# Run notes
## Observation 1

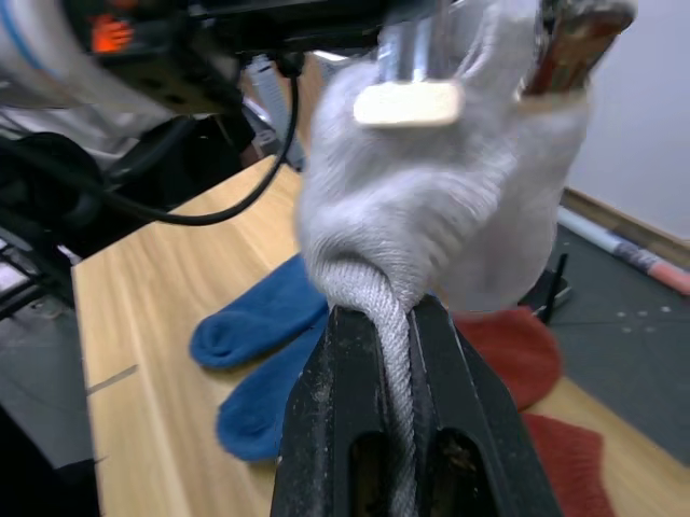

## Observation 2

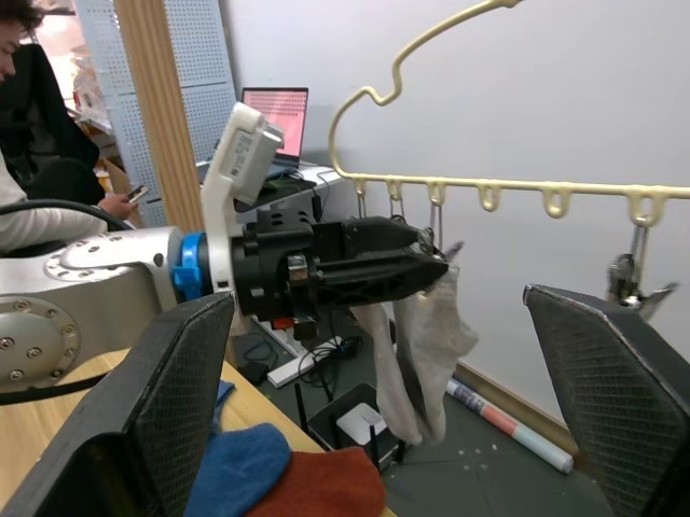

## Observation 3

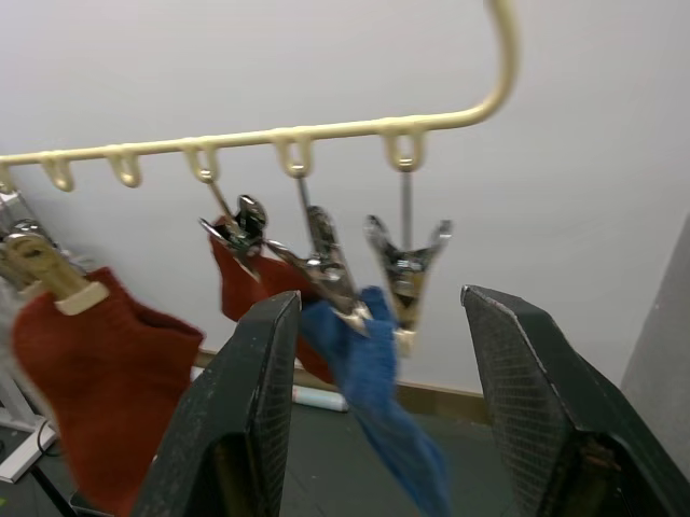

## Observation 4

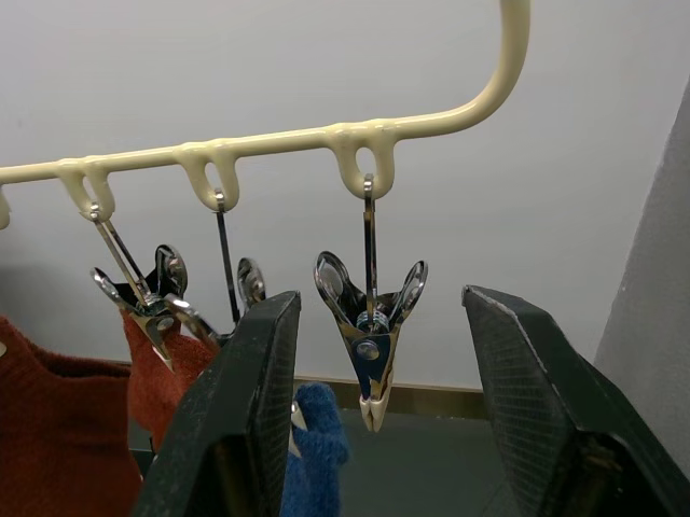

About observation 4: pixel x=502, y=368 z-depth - 0.084 metres
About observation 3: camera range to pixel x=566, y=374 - 0.067 metres
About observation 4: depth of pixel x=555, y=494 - 0.065 metres
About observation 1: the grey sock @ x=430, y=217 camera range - 0.081 metres
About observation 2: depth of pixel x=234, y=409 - 0.438 metres
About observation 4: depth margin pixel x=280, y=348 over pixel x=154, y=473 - 0.023 metres
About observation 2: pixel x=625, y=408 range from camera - 0.069 metres
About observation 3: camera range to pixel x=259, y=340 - 0.077 metres
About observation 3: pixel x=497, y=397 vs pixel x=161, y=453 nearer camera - pixel x=161, y=453
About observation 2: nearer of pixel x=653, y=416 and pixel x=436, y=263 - pixel x=653, y=416
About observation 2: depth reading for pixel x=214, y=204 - 0.213 metres
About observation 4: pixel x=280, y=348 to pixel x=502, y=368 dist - 0.044 metres
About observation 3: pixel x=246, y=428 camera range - 0.061 metres
